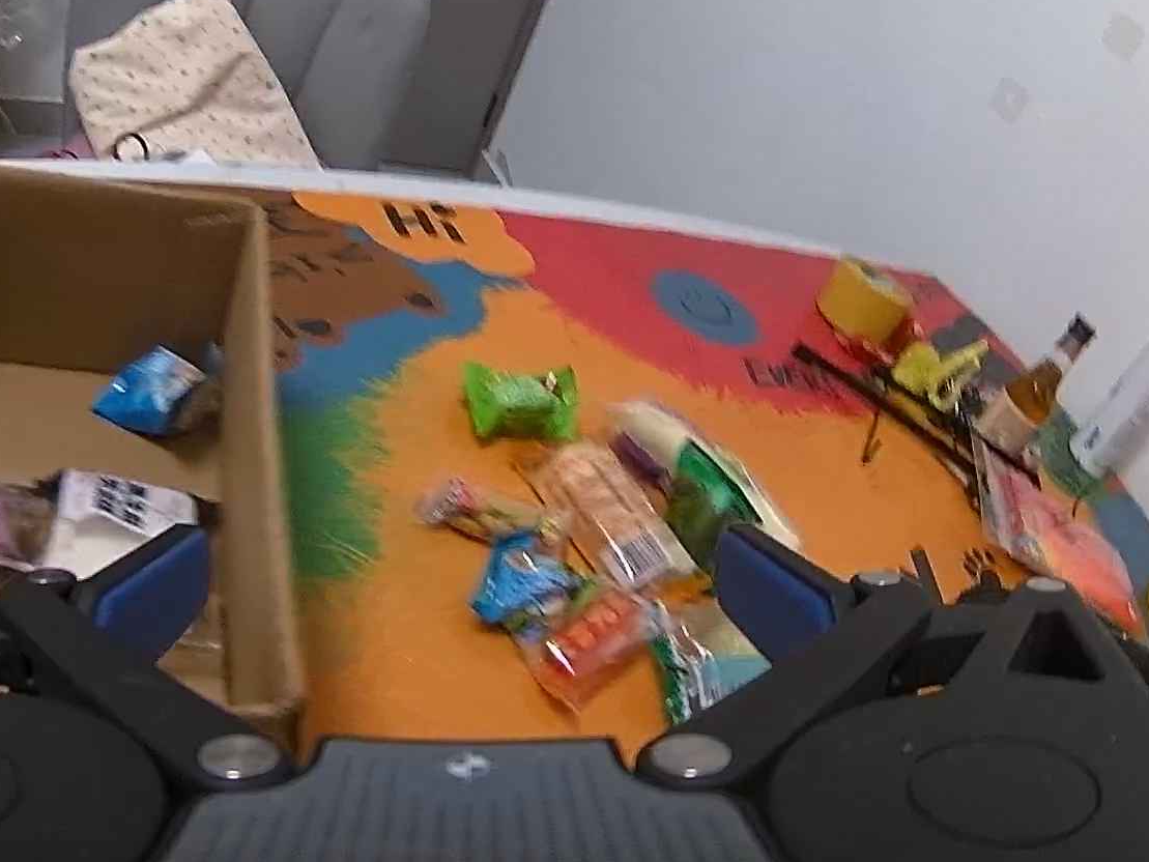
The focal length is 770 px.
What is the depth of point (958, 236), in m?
0.887
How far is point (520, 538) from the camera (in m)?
0.299
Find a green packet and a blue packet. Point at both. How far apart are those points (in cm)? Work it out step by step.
Green packet: at (505, 405), depth: about 36.6 cm
Blue packet: at (160, 396), depth: about 27.8 cm
Difference across the image: about 13.6 cm
Depth difference = 36.6 - 27.8 = 8.8 cm
Straight-line distance = sqrt(difference across the image^2 + depth difference^2) = sqrt(13.6^2 + 8.8^2) = 16.2 cm
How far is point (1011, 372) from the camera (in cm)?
72.6
